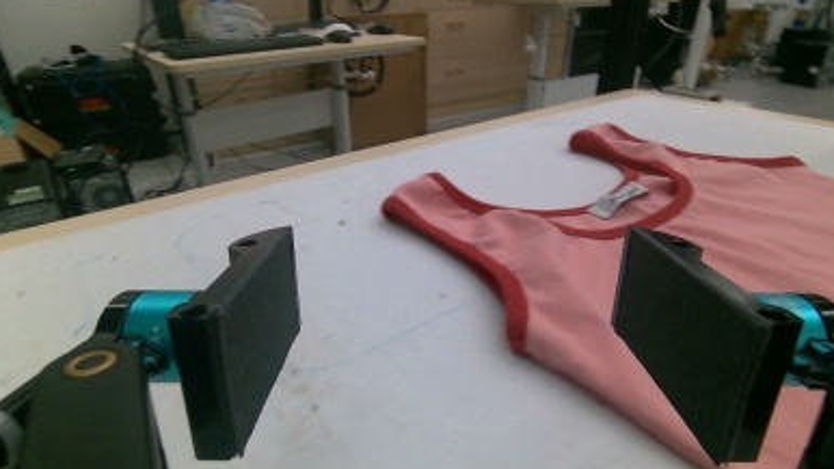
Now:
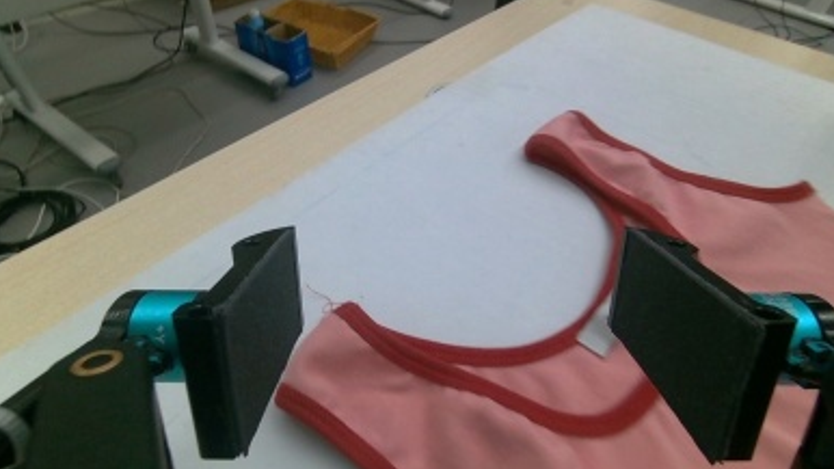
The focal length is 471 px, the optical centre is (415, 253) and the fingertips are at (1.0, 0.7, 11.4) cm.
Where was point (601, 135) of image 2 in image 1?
[629, 137]
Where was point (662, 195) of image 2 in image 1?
[672, 162]
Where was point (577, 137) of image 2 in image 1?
[611, 137]
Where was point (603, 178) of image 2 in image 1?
[627, 154]
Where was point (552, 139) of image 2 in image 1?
[589, 133]
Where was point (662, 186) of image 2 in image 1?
[672, 158]
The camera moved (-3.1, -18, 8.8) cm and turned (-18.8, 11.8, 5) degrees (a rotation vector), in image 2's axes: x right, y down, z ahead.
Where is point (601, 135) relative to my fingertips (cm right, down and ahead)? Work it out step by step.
Same point in image 1: (629, 137)
Lens distortion: small
Without the rotation = (629, 137) rotated by (18.8, -11.8, -5) degrees = (524, -49)
Disparity in y = -49 - 135 = -184 px
Pixels from centre = -49 - 253 = -302 px
Depth = (focal length * move down - pixels from centre * move ahead) / disparity = (471 * (-18) - (-302) * 8.8) / (-184) = (-8478 - (-2657.6)) / (-184) = -5820.4 / (-184) = 31.6 cm
Right of the camera = (x - centre x) * depth / focal length = (601 - 415) * 31.6 / 471 = 12.5 cm
Down from the camera = (y - centre y) * depth / focal length = (135 - 253) * 31.6 / 471 = -7.9 cm
From the fingertips = (right, down, depth) - fingertips = (12.5, -7.9, 31.6) - (1.0, 0.7, 11.4) = (11.5, -8.6, 20.2) cm
If I closed now, would that point be between the fingertips? no
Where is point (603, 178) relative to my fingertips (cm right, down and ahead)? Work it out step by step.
Same point in image 1: (627, 154)
Lens distortion: small
Without the rotation = (627, 154) rotated by (18.8, -11.8, -5) degrees = (522, -28)
Disparity in y = -28 - 178 = -206 px
Pixels from centre = -28 - 253 = -281 px
Depth = (focal length * move down - pixels from centre * move ahead) / disparity = (471 * (-18) - (-281) * 8.8) / (-206) = (-8478 - (-2472.8)) / (-206) = -6005.2 / (-206) = 29.2 cm
Right of the camera ~ 11.8 cm
Down from the camera ~ -4.7 cm
From the fingertips = (right, down, depth) - fingertips = (11.8, -4.7, 29.2) - (1.0, 0.7, 11.4) = (10.8, -5.4, 17.8) cm
If I closed now, would that point be between the fingertips? no
